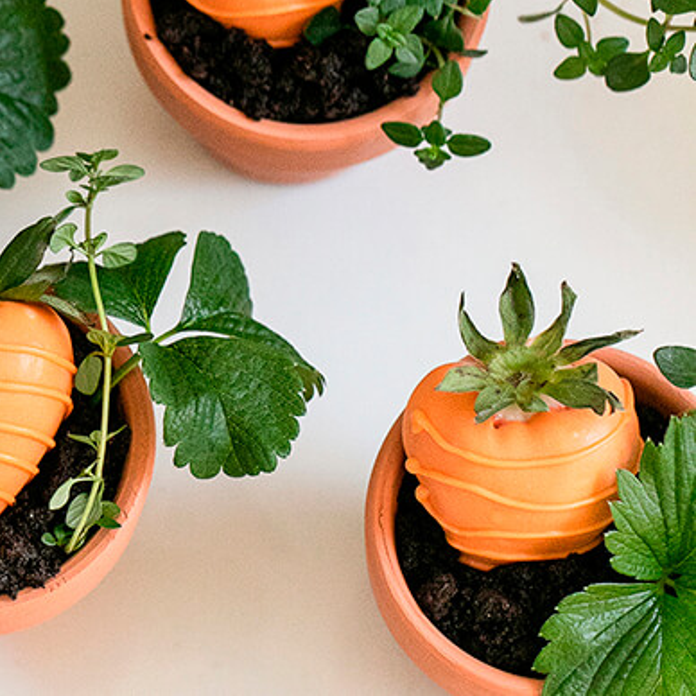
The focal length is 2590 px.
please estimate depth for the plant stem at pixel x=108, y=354 I'd estimate 421 mm.
